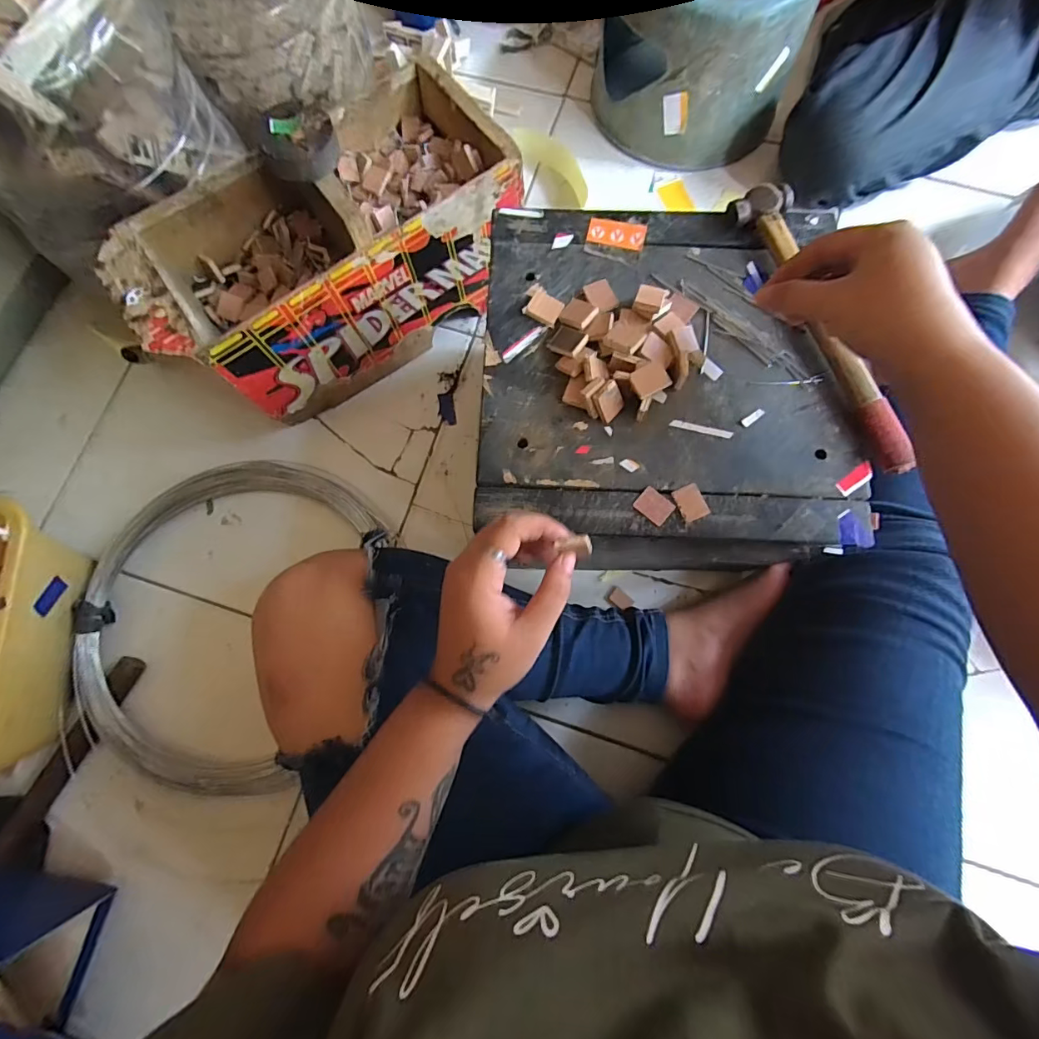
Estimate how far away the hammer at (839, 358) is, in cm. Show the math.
Edge pixels: (751, 188), (911, 469)
Actual span across the line of sight ≈ 23.9 cm
Apparent span = √((911 - 751)² + (469 - 188)²) = 323 px
Focal length ≈ 480 px
Distance = focal length × actual span / apparent span = 480 × 23.9 / 323 = 35.5 cm
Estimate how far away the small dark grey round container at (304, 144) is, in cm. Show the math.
Edge pixels: (258, 148), (340, 148)
Actual span across the line of sight ≈ 6.8 cm
Apparent span = 340 - 258 = 82 px
Distance = focal length × actual span / apparent span = 480 × 6.8 / 82 = 39.8 cm
